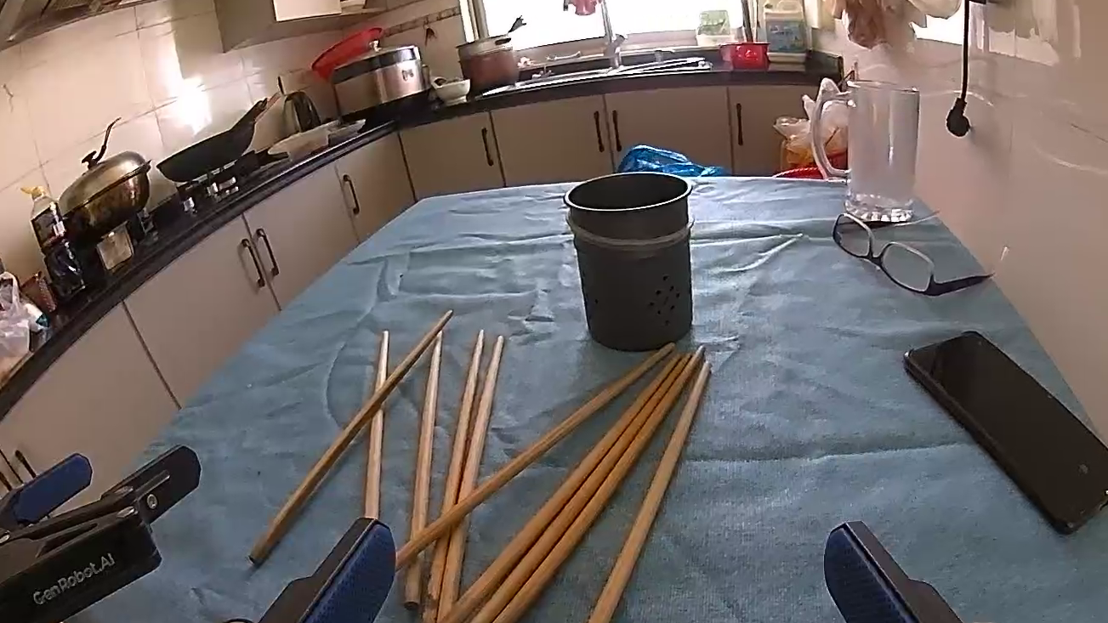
Operator: Moving the black phone the least distance sideways to touch a side border, which border, left or right, would it touch?
Robot: Right
Operator: If the black phone must leave the photo by the nearest side, which way does it travel, left or right?
Robot: Right
